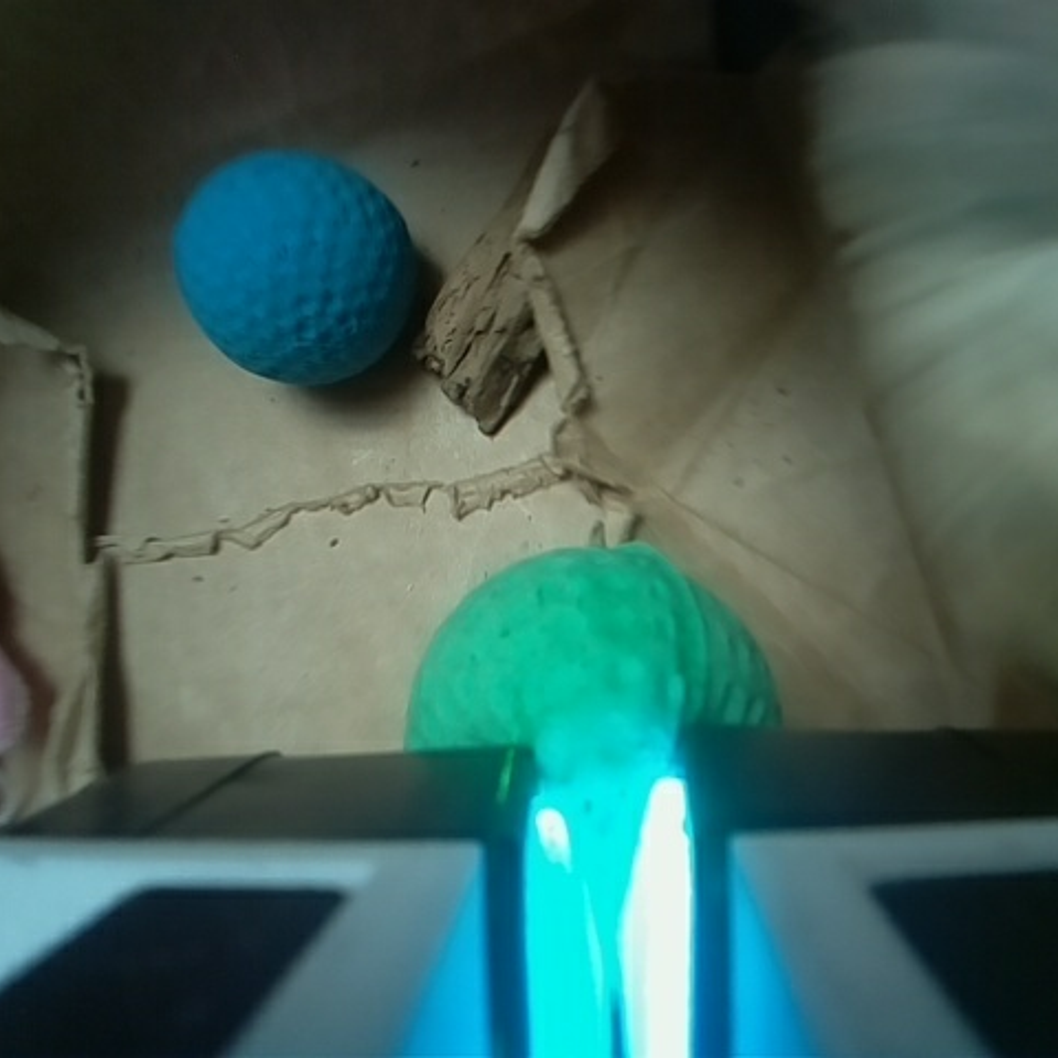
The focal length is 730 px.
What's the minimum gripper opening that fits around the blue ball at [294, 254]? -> 40 millimeters
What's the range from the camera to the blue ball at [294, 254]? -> 114 millimeters
